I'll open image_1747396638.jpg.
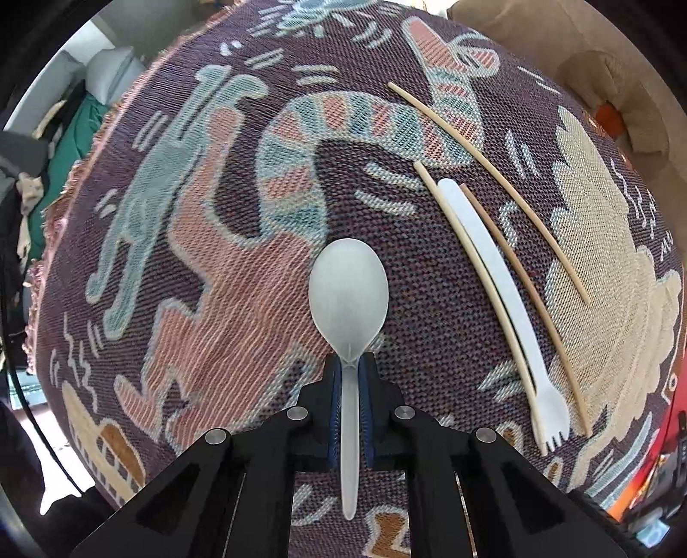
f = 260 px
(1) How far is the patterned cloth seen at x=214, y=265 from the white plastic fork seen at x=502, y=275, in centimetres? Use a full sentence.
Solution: From the patterned cloth seen at x=214, y=265 to the white plastic fork seen at x=502, y=275 it is 16.6 cm.
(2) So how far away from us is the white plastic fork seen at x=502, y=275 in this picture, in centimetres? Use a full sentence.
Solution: The depth of the white plastic fork seen at x=502, y=275 is 13.0 cm.
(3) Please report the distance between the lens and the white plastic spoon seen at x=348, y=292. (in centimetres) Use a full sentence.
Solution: The estimated depth of the white plastic spoon seen at x=348, y=292 from the camera is 11.4 cm.
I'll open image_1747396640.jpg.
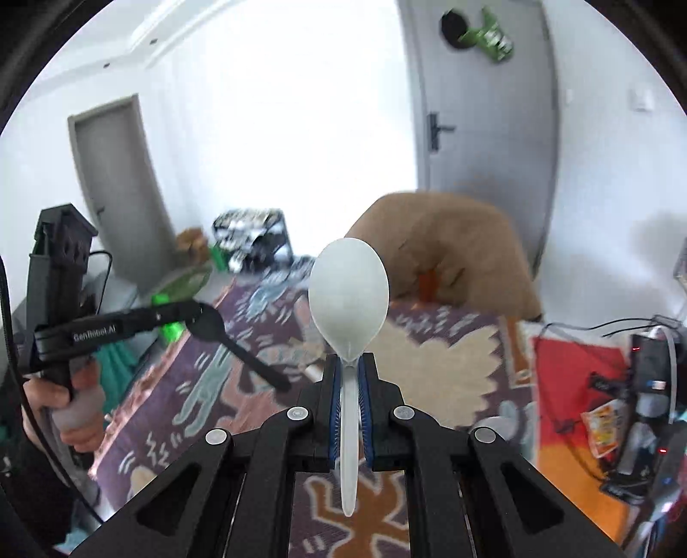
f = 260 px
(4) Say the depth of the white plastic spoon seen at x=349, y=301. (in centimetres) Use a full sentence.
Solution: The white plastic spoon seen at x=349, y=301 is at a depth of 11.4 cm.
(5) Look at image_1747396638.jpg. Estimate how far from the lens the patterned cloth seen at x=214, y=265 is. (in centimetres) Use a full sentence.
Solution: From where the picture was taken, the patterned cloth seen at x=214, y=265 is about 14.2 cm away.
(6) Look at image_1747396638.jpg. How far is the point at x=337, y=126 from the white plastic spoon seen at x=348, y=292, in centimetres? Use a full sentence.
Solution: In the real scene, the point at x=337, y=126 and the white plastic spoon seen at x=348, y=292 are separated by 10.8 cm, point to point.
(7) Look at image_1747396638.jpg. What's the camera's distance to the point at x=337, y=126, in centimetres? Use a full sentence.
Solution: The range from the camera to the point at x=337, y=126 is 14.2 cm.
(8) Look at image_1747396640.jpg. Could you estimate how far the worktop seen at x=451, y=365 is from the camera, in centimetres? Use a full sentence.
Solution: The worktop seen at x=451, y=365 appears at a camera distance of 39.2 cm.
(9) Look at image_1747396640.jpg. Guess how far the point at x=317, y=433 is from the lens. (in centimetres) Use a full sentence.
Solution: The estimated depth of the point at x=317, y=433 from the camera is 7.3 cm.
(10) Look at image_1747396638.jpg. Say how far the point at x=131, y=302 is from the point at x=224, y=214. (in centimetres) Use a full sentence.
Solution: The real-world distance between the point at x=131, y=302 and the point at x=224, y=214 is approximately 10.0 cm.
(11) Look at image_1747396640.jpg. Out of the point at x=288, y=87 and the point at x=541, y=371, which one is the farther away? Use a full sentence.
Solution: Of the pair the point at x=288, y=87 and the point at x=541, y=371, the one farther out is the point at x=288, y=87.
